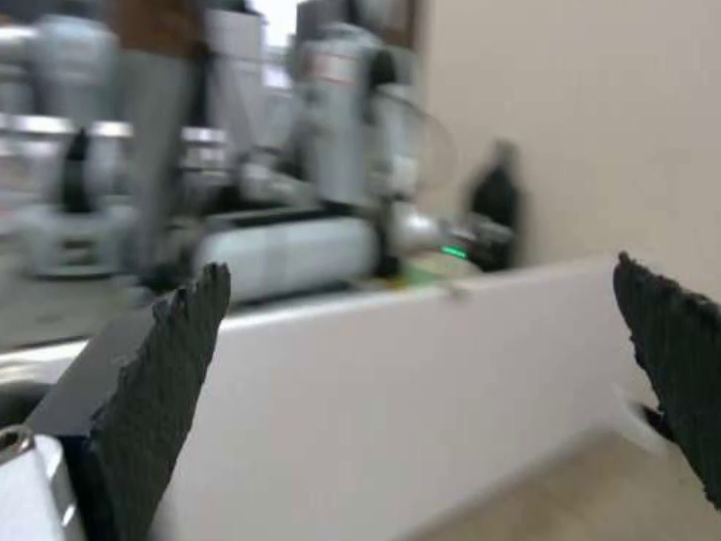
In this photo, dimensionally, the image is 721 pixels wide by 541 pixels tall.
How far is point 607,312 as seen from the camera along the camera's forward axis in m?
1.21

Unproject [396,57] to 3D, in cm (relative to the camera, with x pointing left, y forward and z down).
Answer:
(-9.7, 126.0, -42.4)

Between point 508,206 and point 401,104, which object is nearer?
point 401,104

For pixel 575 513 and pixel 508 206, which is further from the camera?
pixel 508 206

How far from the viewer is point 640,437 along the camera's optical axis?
1336 millimetres

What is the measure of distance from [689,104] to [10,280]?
270.5 cm

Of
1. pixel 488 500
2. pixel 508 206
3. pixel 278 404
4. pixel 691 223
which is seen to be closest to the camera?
pixel 278 404

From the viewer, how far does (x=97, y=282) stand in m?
2.28

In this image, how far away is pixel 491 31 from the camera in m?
1.89

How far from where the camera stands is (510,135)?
1849 millimetres

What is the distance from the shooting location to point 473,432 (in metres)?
1.00

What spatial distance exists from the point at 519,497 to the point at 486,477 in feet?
0.46

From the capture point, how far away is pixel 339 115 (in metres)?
1.36

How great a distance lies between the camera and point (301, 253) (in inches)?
51.47

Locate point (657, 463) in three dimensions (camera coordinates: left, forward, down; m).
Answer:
(-0.849, 1.295, 0.413)

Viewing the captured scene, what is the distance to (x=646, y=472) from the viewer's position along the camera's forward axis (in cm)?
125.6

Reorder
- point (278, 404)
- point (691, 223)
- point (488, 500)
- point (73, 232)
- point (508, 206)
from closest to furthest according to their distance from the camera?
point (278, 404)
point (488, 500)
point (691, 223)
point (508, 206)
point (73, 232)

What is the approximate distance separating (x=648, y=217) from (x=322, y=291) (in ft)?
3.30

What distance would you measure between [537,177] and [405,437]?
1.15 meters

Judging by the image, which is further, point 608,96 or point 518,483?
point 608,96

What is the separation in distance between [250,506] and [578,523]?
0.77 meters

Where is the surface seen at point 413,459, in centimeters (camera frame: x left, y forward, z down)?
(-10.5, 91.6, 27.6)

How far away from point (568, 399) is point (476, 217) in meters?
0.82
